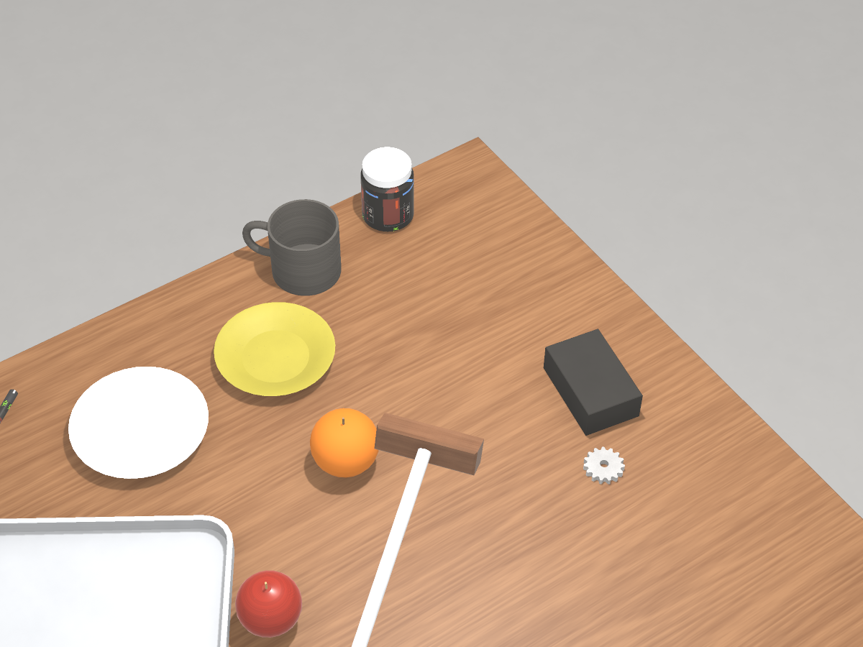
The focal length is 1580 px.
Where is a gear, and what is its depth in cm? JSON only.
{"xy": [602, 471], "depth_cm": 177.4}
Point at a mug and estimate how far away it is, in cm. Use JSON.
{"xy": [300, 233], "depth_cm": 198.4}
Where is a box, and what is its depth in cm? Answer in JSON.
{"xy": [592, 382], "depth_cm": 181.4}
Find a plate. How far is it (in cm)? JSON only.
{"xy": [138, 422], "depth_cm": 181.9}
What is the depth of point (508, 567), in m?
1.703
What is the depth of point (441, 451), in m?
1.341
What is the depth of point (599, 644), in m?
1.644
